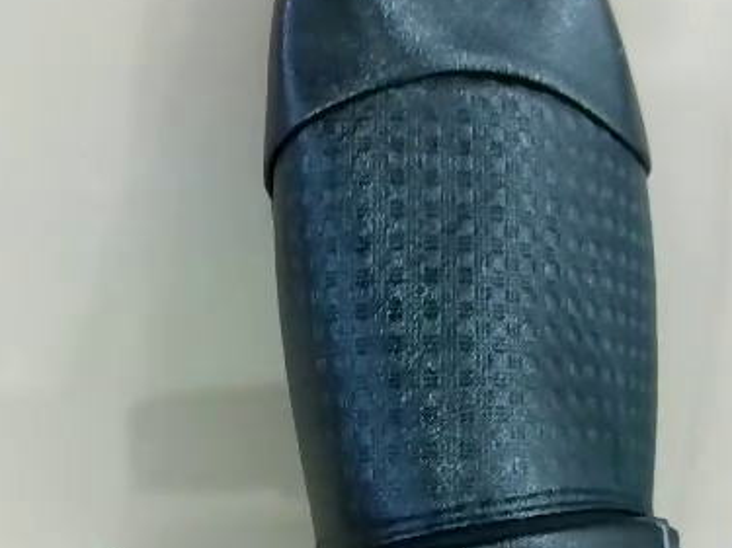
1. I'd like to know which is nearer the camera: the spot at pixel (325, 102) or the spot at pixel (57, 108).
The spot at pixel (325, 102) is the nearer one.
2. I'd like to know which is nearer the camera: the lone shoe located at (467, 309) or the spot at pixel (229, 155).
The lone shoe located at (467, 309) is the nearer one.
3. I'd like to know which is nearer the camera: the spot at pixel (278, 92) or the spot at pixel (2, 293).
The spot at pixel (278, 92) is the nearer one.
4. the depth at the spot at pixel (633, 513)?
11.8cm or so.
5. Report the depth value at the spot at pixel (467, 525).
Its depth is about 10.6cm.
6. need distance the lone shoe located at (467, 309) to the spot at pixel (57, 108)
Close to 10.9cm.
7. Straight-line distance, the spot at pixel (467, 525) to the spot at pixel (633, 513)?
Around 3.5cm.
